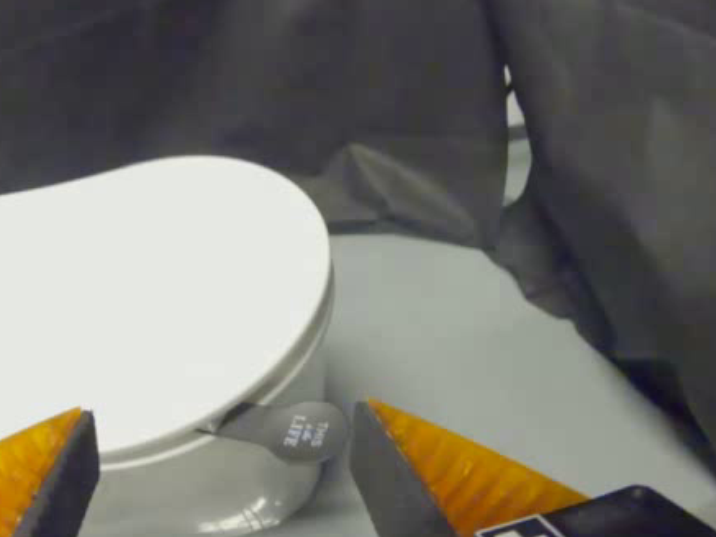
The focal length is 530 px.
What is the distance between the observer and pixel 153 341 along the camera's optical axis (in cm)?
30.4

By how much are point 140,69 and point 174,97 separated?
90mm

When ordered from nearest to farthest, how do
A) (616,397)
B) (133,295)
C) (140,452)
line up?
(140,452), (133,295), (616,397)

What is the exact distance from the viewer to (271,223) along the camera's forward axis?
1.267ft

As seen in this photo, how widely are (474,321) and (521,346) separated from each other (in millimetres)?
91

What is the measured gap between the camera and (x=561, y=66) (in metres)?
0.586

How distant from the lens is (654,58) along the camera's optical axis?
0.456 m

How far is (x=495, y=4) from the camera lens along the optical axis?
0.625 metres

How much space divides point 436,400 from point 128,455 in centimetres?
49.3

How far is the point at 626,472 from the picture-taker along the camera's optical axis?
0.554 m

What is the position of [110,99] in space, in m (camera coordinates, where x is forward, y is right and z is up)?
(0.848, -0.446, 0.358)

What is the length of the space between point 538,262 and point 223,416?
2.228 feet

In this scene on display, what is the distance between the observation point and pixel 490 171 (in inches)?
35.15

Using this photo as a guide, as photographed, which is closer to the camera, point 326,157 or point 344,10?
point 344,10

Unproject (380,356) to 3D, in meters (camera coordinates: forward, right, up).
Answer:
(0.758, 0.037, -0.145)

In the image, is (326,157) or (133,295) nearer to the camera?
(133,295)

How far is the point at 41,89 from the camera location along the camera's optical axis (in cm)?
78.5
